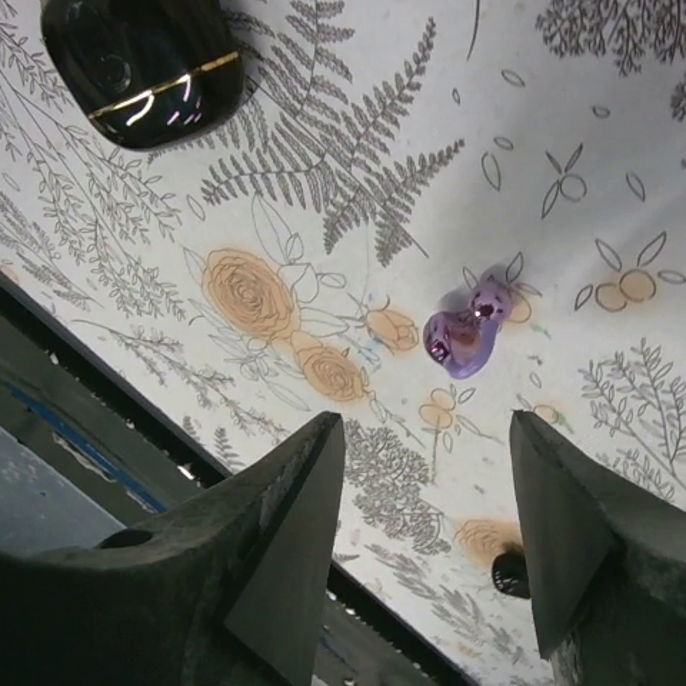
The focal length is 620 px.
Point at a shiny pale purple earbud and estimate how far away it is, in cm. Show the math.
Pixel: (460, 332)
Opposite edges: (436, 362), (508, 290)
Apparent size = sqrt((508 - 436)^2 + (362 - 290)^2) = 102 px
Actual size ≈ 2.9 cm
Distance = focal length * actual size / apparent size = 620 * 2.9 / 102 = 17.6 cm
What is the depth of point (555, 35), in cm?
13.2
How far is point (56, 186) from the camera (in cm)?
22.8
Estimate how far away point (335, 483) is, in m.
0.132
